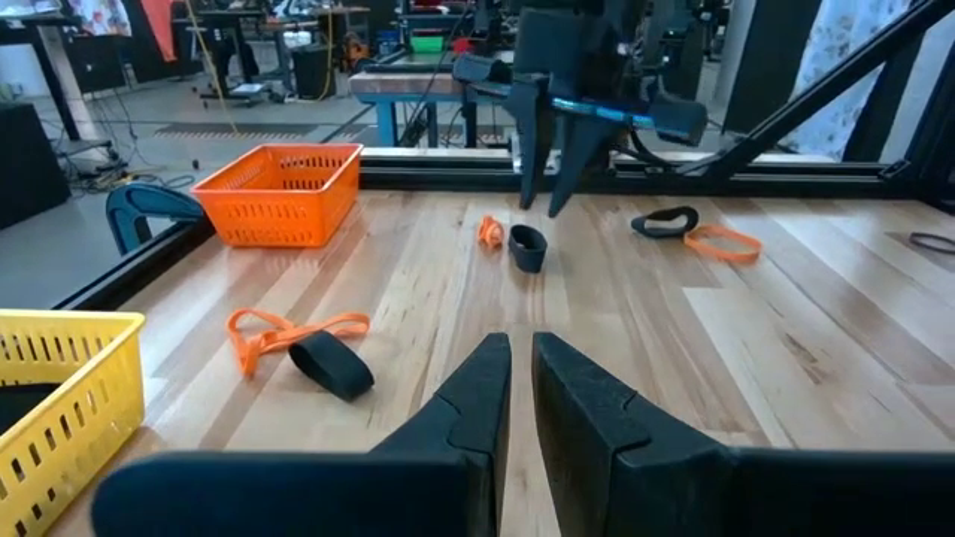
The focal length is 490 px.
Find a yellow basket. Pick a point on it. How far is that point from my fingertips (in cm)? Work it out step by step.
Where the fingertips would meet: at (525, 356), depth ≈ 11.0 cm
Yellow basket: at (67, 348), depth ≈ 23.4 cm
Forward = object depth - fingertip depth = 23.4 - 11.0 = 12.4 cm
Right of the fingertips ≈ -21.2 cm
Down from the fingertips ≈ 1.8 cm
Distance = √(forward² + right² + down²) = √(12.4² + (-21.2)² + 1.8²) = 24.6 cm
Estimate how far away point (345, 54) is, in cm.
498.7
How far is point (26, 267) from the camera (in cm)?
218.5
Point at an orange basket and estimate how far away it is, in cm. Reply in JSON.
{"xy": [276, 199], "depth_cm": 39.0}
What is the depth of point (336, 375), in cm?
25.6
